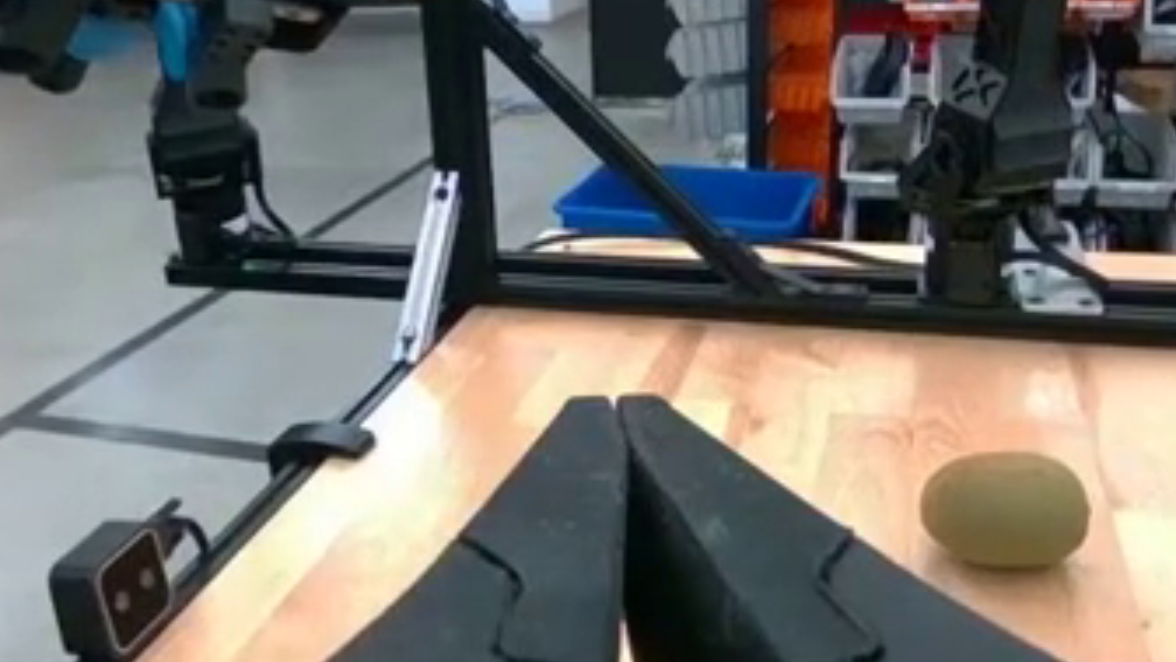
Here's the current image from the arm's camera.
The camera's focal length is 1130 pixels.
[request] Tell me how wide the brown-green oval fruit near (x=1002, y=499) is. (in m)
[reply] 0.072 m
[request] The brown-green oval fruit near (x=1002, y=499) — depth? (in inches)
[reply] 20.0 in
